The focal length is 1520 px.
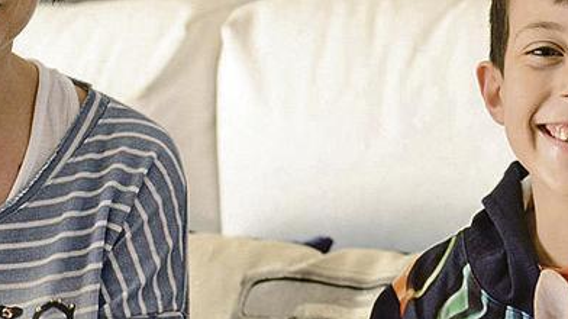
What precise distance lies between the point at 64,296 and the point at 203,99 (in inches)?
29.9

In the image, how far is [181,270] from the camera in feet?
4.28

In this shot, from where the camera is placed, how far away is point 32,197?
1.25 m

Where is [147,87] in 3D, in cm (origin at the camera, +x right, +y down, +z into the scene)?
(-18, -9, 196)

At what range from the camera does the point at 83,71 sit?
2.03 metres

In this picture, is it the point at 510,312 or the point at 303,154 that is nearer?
the point at 510,312

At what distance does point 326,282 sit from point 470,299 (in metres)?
0.42

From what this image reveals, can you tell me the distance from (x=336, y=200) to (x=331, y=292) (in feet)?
0.69

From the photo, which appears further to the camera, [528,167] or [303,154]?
[303,154]

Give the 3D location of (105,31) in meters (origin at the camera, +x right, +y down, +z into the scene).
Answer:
(-0.24, -0.17, 2.06)

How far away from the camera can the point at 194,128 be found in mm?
1957

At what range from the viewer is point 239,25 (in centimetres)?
198

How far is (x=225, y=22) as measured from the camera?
2025 millimetres

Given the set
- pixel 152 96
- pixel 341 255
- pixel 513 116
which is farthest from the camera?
pixel 152 96

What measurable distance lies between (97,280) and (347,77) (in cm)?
67

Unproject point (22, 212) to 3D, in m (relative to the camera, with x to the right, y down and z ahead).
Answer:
(-0.21, 0.04, 1.24)

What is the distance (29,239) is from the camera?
1.24 meters

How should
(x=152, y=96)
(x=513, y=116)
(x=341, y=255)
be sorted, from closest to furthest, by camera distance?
(x=513, y=116)
(x=341, y=255)
(x=152, y=96)

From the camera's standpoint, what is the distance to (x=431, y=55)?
181 centimetres

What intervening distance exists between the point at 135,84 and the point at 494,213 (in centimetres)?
84

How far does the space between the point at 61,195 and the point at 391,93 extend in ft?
2.12

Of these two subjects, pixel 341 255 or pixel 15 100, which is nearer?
pixel 15 100

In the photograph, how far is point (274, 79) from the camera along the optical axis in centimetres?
190
